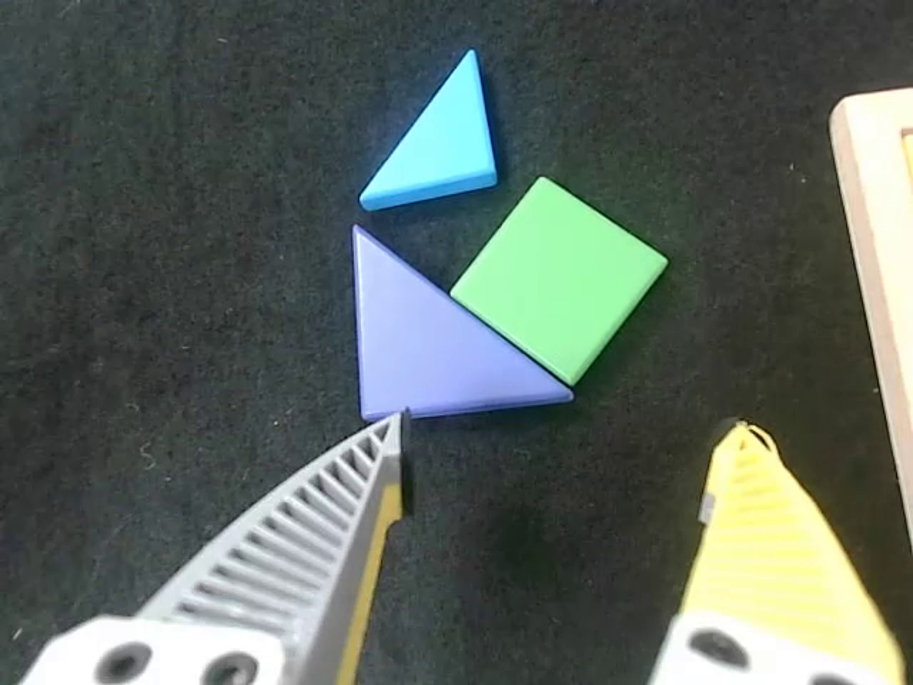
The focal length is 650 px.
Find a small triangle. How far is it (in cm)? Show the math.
Location: (440, 143)
Endpoints: (413, 125), (493, 184)
Apparent size = sqrt((493 - 413)^2 + (184 - 125)^2) = 99 px
Actual size: about 2.4 cm
Distance = focal length * actual size / apparent size = 650 * 2.4 / 99 = 15.8 cm
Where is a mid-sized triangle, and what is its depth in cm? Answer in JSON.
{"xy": [428, 344], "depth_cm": 14.2}
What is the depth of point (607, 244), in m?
0.140
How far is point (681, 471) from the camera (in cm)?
13.7
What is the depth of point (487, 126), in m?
0.155
